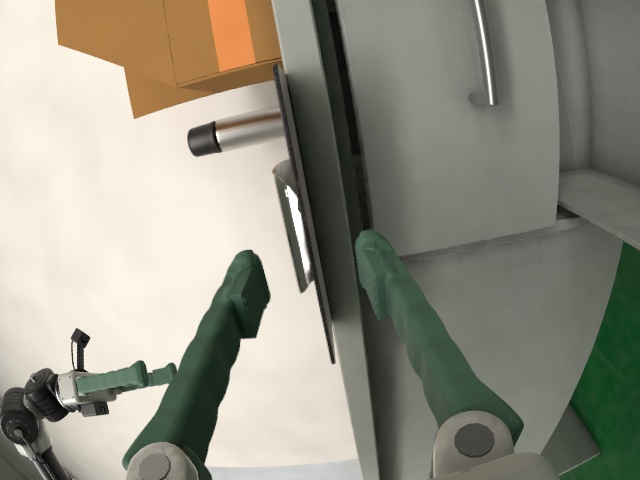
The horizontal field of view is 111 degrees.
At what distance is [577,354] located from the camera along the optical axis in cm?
43.9

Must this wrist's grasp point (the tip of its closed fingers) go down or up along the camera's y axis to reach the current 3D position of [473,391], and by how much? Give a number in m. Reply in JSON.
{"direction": "down", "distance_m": 0.024}

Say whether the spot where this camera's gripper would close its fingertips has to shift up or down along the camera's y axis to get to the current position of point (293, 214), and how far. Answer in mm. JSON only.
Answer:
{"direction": "up", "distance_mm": 32}

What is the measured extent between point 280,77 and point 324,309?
0.520 feet

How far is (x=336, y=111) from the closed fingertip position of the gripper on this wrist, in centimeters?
16.3

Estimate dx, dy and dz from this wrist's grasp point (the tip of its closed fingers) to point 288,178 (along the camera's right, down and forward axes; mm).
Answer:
(-18, -59, 55)

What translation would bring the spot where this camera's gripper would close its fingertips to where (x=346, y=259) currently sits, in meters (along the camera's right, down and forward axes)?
(0.028, 0.002, 0.115)

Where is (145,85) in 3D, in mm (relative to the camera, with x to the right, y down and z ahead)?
(-367, -325, 574)

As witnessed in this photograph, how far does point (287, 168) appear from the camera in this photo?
0.229 m

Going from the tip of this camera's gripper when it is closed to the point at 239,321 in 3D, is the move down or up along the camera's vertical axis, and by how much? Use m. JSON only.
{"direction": "down", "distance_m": 0.021}

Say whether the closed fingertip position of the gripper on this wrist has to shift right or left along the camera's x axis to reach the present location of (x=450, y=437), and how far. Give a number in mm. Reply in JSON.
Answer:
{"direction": "right", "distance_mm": 34}

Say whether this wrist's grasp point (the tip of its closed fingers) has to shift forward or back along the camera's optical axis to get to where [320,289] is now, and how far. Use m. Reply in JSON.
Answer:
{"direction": "forward", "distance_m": 0.050}

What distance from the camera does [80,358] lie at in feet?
1.367

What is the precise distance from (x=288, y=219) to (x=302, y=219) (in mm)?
15

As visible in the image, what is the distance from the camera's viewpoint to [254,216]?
1.005m

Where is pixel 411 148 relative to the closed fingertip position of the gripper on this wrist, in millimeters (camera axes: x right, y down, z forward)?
(84, -95, 97)

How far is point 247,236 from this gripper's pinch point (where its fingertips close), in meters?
0.883

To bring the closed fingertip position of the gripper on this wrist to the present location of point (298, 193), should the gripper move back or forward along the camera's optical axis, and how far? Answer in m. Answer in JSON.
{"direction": "forward", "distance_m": 0.023}

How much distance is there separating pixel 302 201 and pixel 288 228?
0.088 ft

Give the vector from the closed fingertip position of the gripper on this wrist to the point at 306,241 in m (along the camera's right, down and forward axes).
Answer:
(-0.004, -0.015, 0.035)
